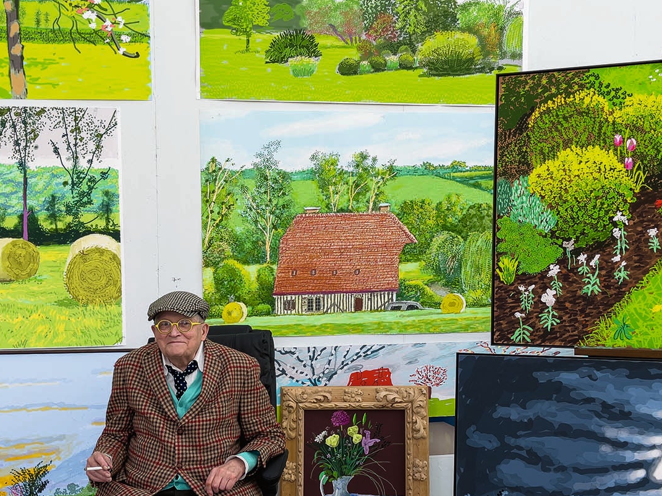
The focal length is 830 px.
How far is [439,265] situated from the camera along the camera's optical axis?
3.93 m

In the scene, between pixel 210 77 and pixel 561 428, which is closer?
pixel 561 428

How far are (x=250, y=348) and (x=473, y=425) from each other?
99cm

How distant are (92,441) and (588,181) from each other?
235 centimetres

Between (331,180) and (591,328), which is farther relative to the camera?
(331,180)

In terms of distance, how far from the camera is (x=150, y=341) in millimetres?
2970

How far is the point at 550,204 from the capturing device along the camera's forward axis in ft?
8.66

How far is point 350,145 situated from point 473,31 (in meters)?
0.78

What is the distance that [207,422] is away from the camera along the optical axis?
273cm

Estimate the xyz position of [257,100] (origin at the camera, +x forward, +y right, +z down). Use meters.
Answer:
(3.81, -0.33, -0.67)

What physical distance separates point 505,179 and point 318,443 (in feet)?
5.42

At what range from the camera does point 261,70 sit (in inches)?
150

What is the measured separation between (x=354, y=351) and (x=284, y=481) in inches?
26.6

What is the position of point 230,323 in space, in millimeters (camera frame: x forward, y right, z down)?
(3809, -461, 349)

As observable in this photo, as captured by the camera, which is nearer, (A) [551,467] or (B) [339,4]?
(A) [551,467]

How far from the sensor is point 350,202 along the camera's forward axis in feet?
12.7

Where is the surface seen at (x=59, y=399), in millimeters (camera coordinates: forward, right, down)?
(3588, -1184, 662)

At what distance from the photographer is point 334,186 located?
152 inches

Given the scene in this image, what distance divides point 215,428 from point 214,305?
3.64 feet

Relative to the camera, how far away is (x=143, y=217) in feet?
12.3

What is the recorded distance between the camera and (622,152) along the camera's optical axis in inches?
101
